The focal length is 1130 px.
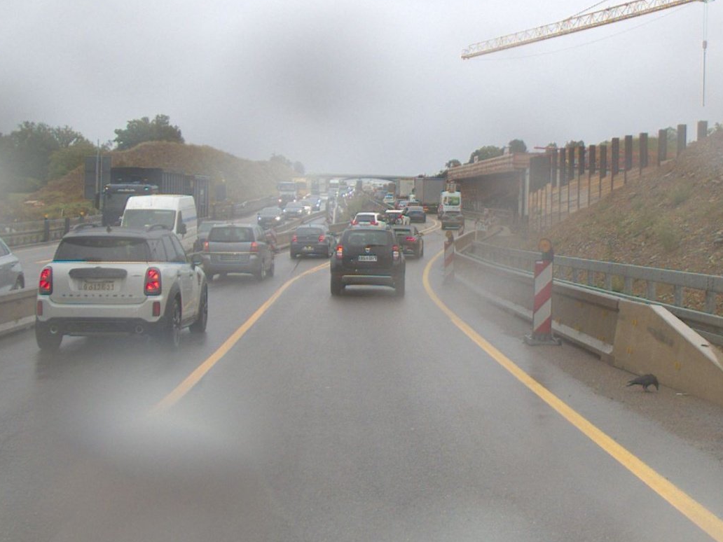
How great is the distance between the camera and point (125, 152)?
45.6 feet

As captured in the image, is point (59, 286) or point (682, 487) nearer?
point (682, 487)

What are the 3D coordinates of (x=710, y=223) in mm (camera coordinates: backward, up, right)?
(-29939, 1210, 9299)

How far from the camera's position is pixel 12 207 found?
13844mm

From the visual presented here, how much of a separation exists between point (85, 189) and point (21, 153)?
34.9 inches

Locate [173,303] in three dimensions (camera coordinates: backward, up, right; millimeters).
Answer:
(-14063, -386, -2332)

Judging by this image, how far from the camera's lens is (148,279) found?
14072mm

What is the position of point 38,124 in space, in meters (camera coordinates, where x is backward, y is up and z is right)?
(-13.78, 1.69, -3.93)

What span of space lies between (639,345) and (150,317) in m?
5.84

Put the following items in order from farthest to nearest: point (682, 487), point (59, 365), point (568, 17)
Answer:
point (568, 17) > point (59, 365) > point (682, 487)

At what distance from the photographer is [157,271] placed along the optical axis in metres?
14.0

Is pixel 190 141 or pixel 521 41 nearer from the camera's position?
pixel 190 141

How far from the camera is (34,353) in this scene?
45.4 ft

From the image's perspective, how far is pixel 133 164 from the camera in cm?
1397

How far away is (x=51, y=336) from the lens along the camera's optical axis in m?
13.9

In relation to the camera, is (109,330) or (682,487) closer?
(682,487)

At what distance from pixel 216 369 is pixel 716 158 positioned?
28072 mm

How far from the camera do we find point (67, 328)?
46.2ft

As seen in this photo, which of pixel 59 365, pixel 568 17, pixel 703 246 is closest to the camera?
pixel 59 365

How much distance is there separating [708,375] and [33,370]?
7860 millimetres

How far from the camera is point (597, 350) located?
16.5 m

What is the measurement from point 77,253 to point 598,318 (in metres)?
7.43

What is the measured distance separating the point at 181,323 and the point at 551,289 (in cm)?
565
